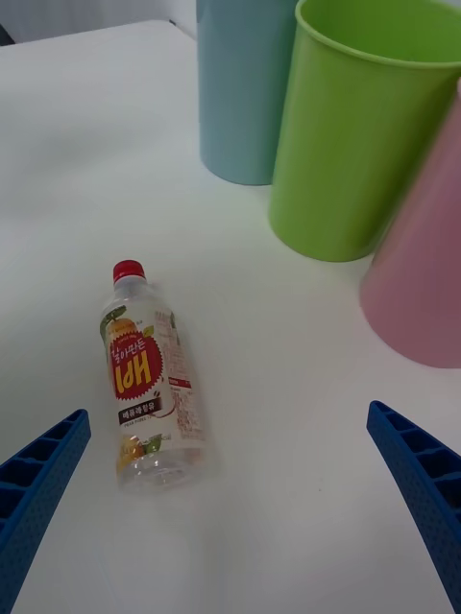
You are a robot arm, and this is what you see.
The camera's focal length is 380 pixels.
**At which pixel can you see the bottle, and how far away, in inches?**
152,385, 11.2 inches

**At what distance from the camera does the surface at 31,311 appear?**
15.4 inches

